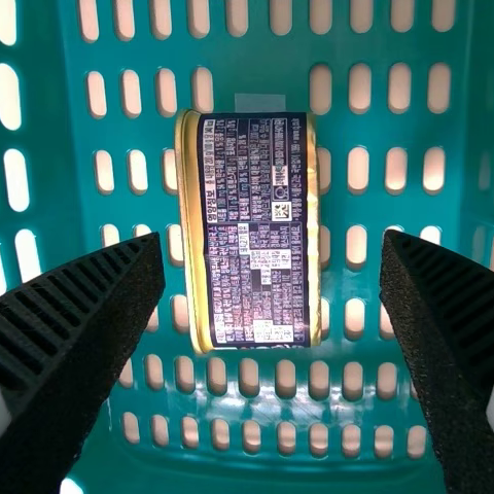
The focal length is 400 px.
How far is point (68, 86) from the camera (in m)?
0.193
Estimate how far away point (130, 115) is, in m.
0.196
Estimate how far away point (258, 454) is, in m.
0.232
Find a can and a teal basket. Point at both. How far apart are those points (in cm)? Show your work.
Can: at (246, 165), depth ≈ 14.3 cm
Teal basket: at (458, 131), depth ≈ 18.6 cm
Difference in the image plane ≈ 9.6 cm
Depth difference = 18.6 - 14.3 = 4.3 cm
Total distance = √(difference in the image plane² + depth difference²) = √(9.6² + 4.3²) = 10.5 cm
